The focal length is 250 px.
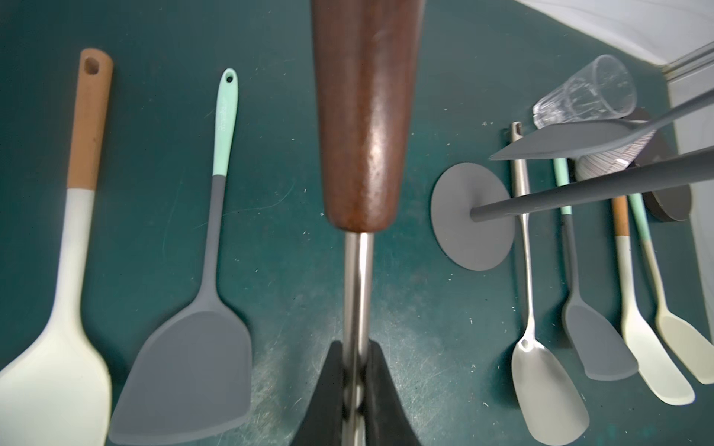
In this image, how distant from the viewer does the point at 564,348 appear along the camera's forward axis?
0.353 meters

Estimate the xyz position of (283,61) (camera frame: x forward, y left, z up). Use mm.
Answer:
(294, 82, 170)

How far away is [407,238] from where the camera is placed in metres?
0.307

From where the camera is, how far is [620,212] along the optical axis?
1.356ft

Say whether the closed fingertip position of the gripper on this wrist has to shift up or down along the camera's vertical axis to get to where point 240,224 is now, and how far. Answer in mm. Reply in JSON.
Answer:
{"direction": "up", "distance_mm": 42}

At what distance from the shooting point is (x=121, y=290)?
220 mm

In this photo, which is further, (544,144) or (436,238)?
(436,238)

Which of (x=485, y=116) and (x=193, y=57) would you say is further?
(x=485, y=116)

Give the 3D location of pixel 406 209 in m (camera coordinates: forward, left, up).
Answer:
(0.313, -0.067, 0.007)

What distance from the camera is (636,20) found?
466 mm

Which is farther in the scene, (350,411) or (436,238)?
(436,238)

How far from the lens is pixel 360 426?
8.2 centimetres

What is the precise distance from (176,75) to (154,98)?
0.032 meters

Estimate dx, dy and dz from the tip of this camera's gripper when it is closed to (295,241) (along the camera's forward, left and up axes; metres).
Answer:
(0.173, 0.062, 0.024)

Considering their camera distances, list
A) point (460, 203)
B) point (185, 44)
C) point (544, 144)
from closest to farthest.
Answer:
1. point (544, 144)
2. point (185, 44)
3. point (460, 203)

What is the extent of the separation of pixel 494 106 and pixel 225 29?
1.239 ft

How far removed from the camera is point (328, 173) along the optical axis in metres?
0.064

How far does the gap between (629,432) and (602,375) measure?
15.1 centimetres

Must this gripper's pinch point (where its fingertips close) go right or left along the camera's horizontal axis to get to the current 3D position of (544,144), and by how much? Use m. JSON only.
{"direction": "right", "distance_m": 0.151}

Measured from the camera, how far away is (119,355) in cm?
21.4

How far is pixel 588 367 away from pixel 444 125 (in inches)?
13.53

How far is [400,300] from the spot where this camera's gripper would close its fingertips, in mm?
210

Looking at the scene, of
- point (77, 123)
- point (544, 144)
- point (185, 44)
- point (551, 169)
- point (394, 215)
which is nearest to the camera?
point (394, 215)

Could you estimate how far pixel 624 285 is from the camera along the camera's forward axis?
39.8cm

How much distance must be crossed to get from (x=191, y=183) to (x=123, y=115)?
86mm

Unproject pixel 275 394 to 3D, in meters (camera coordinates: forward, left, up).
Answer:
(0.243, 0.075, -0.163)

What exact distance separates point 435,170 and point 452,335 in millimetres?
196
